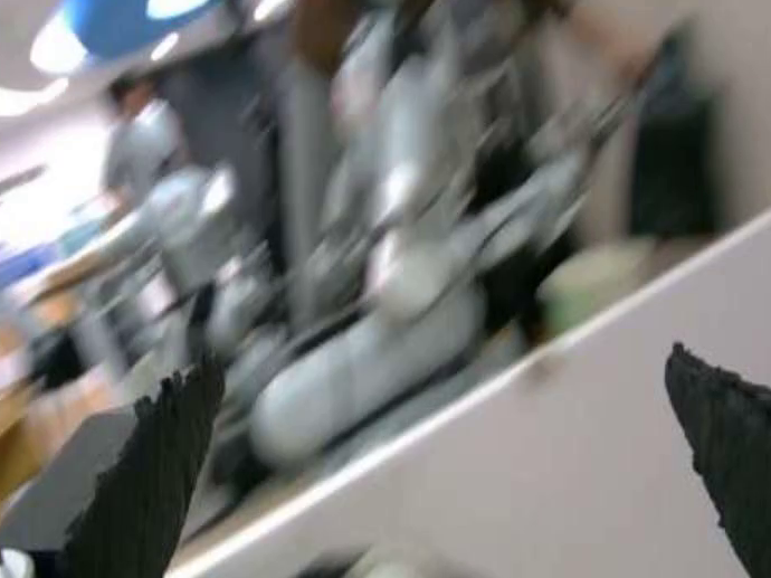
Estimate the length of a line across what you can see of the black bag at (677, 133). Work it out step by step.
Physical span ~ 18.8 cm
Opposite edges: (637, 133), (714, 133)
Apparent span = 714 - 637 = 77 px
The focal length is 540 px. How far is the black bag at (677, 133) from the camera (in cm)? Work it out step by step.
Depth = focal length * physical span / apparent span = 540 * 18.8 / 77 = 131.8 cm
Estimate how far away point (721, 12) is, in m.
1.158
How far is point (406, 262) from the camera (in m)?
0.903
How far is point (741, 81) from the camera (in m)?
1.171
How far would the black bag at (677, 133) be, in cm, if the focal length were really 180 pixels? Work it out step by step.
Depth = focal length * physical span / apparent span = 180 * 18.8 / 77 = 43.9 cm
